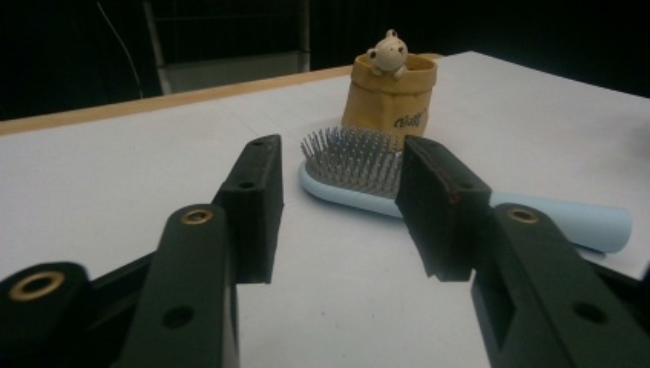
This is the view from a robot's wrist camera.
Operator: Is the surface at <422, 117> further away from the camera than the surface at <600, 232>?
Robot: yes
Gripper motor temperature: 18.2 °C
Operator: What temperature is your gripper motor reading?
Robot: My gripper motor is reading 18.2 °C.
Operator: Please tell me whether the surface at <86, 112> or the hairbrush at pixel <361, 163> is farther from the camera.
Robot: the surface at <86, 112>
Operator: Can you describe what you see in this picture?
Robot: My dark gripper fingers are open in front of a light blue hairbrush with grey bristles, and behind it is a tan bag-shaped pot with a small white animal figure at its rim.
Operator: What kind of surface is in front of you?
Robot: It's a white tabletop with a wood-coloured edge.
